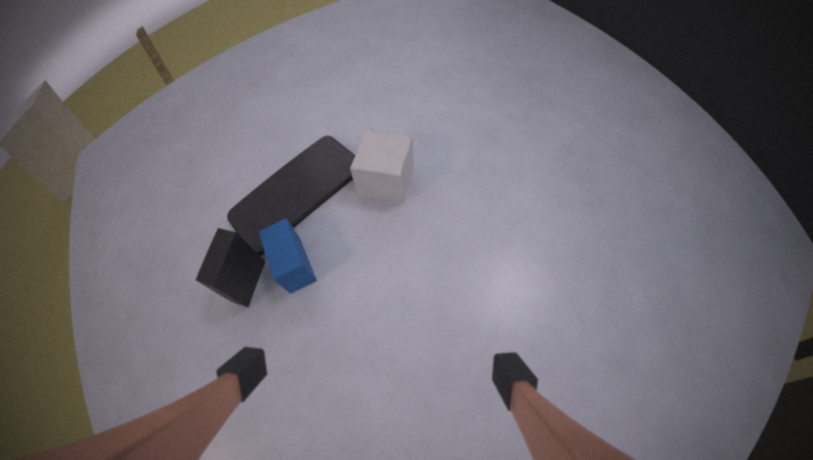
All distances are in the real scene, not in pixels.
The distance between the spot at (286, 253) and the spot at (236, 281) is 2.2 in.
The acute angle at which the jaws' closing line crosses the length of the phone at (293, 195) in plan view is 45 degrees.
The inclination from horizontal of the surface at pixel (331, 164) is 0 degrees.
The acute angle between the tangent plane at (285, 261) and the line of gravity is 90 degrees.
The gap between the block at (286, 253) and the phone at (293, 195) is 0.2 in.
